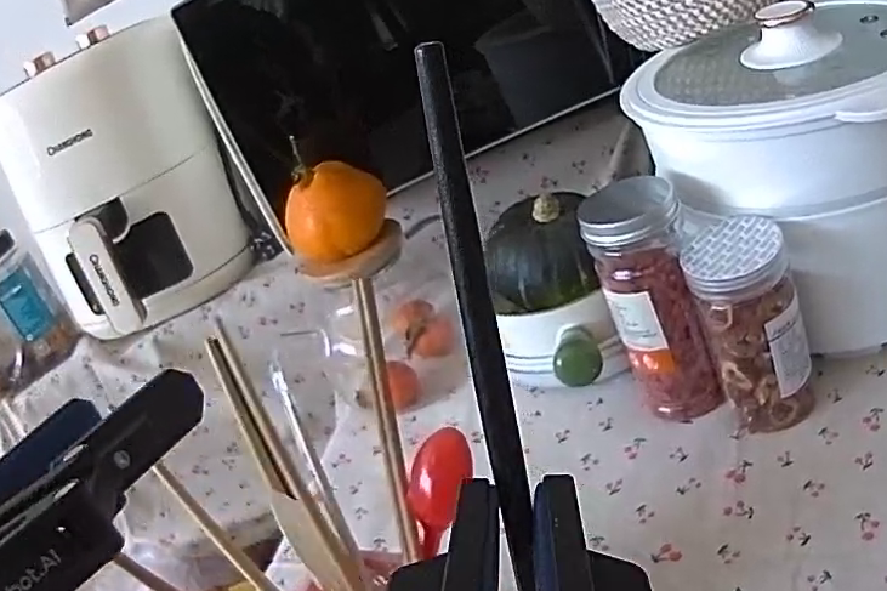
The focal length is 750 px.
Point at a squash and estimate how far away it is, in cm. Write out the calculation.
Position in the image: (335, 208)
Opposite edges: (327, 263), (342, 162)
Span in the image = √((342 - 327)² + (263 - 162)²) = 102 px
Real span ≈ 7.5 cm
Distance from the camera = focal length × real span / span in the image = 750 × 7.5 / 102 = 55.1 cm
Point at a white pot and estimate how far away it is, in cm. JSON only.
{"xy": [828, 114], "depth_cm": 34.2}
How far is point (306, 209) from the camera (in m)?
0.525
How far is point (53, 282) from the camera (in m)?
0.718
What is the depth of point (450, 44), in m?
0.620
